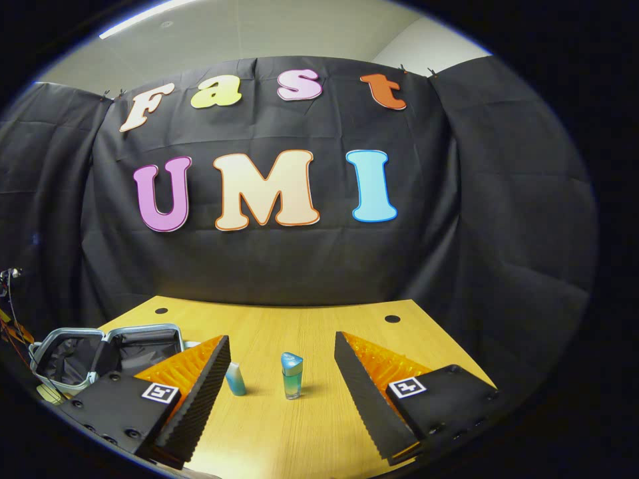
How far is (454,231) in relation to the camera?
815mm

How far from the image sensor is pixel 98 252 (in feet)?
2.074

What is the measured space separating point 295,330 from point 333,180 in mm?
591

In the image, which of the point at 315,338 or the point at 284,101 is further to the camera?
the point at 284,101

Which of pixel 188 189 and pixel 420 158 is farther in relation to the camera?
pixel 420 158

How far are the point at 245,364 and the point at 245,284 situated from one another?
1.249 ft

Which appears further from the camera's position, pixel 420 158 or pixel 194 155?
pixel 420 158

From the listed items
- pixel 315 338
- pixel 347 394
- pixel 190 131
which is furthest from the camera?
pixel 190 131

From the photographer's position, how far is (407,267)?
0.809m

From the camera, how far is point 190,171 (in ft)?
2.214

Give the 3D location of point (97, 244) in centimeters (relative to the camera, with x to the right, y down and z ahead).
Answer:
(-109.3, 1.5, 62.8)

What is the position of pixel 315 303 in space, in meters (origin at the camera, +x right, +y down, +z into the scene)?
(-0.011, 0.273, 0.781)

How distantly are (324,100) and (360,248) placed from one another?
0.718 metres

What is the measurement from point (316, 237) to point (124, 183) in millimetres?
906

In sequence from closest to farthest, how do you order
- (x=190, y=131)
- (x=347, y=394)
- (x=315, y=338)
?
(x=347, y=394) → (x=315, y=338) → (x=190, y=131)

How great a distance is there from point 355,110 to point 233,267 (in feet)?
2.931

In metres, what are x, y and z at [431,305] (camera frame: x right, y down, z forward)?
(0.526, 0.328, 0.839)

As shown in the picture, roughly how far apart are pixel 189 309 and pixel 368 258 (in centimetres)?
72.2

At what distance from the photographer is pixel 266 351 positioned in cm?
48.6

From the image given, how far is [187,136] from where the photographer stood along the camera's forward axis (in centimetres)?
66.4

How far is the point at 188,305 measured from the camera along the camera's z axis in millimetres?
700

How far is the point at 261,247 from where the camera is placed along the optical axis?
0.731 metres

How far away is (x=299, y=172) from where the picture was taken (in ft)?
2.390
